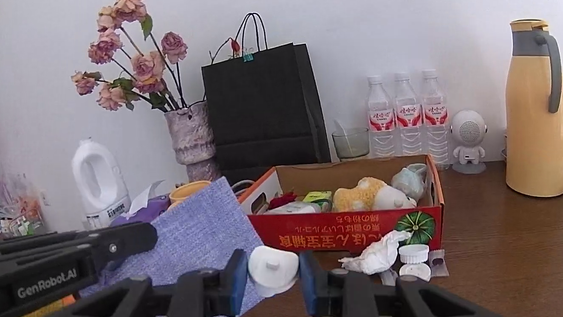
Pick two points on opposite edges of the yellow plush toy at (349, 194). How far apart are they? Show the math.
Actual size ≈ 7.2 cm
Endpoints: (334, 195), (376, 193)
Apparent size = √((376 − 334)² + (195 − 193)²) = 42 px
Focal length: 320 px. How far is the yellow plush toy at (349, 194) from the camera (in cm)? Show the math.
Distance = focal length × actual size ÷ apparent size = 320 × 7.2 ÷ 42 = 54.9 cm
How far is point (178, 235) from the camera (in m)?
0.214
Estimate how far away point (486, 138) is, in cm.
62.3
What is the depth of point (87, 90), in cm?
74.9
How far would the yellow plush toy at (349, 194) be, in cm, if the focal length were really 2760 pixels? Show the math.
Distance = focal length × actual size ÷ apparent size = 2760 × 7.2 ÷ 42 = 473.1 cm
